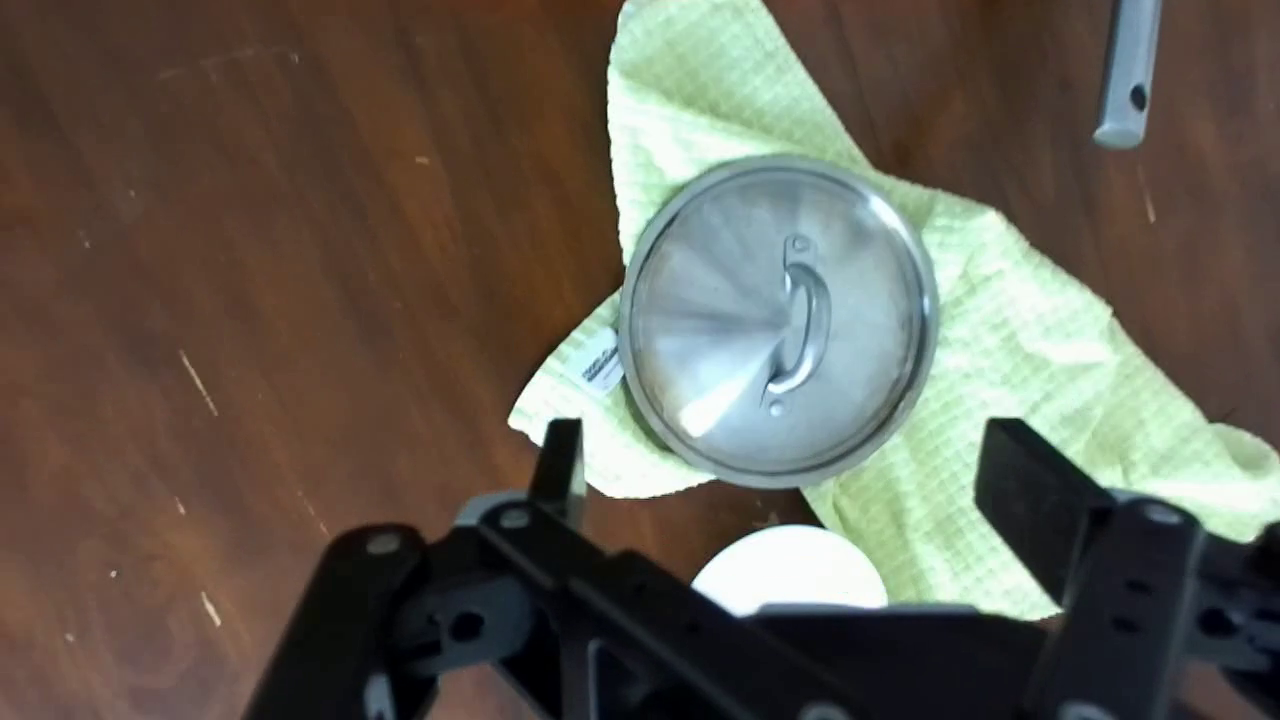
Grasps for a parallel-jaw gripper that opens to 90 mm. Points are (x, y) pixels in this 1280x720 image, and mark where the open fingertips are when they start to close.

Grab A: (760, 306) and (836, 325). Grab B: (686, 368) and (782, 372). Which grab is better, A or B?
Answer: A

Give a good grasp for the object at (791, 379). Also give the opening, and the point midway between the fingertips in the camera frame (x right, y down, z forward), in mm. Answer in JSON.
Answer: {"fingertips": [[754, 338], [834, 334]], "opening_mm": 46, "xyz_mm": [82, -16, 403]}

